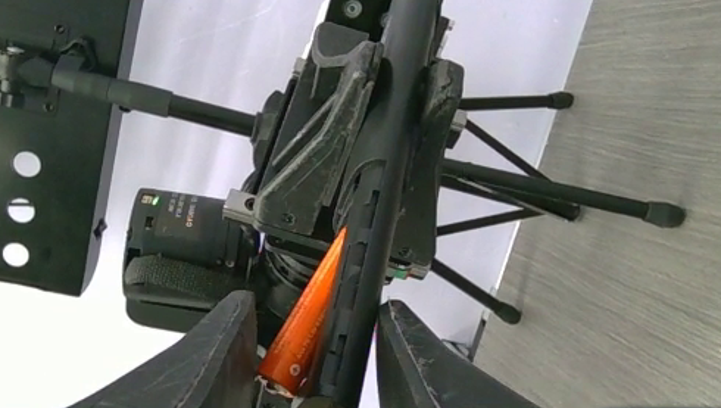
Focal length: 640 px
What's the camera's distance to the surface at [446, 133]?
A: 28 cm B: 7 cm C: 11 cm D: 18 cm
Answer:
D
What's the camera's distance to the surface at [197, 136]?
A: 170 cm B: 108 cm C: 69 cm D: 44 cm
Answer:
C
What's the camera's distance to the surface at [24, 58]?
A: 27 cm B: 48 cm
Answer:
B
What's the camera's distance to the surface at [239, 370]?
A: 5 cm B: 11 cm C: 2 cm D: 1 cm
Answer:
B
What's the camera's distance to the surface at [190, 389]?
A: 5 cm B: 15 cm C: 9 cm
Answer:
C
What's the camera's distance to the surface at [41, 330]?
A: 207 cm B: 38 cm C: 118 cm D: 67 cm
Answer:
D
please estimate depth for the surface at [378, 5]
A: 49 cm B: 30 cm
Answer:
B
Calculate the distance from the surface at [446, 133] to the surface at [378, 5].
A: 8 cm B: 15 cm C: 28 cm D: 54 cm
Answer:
B
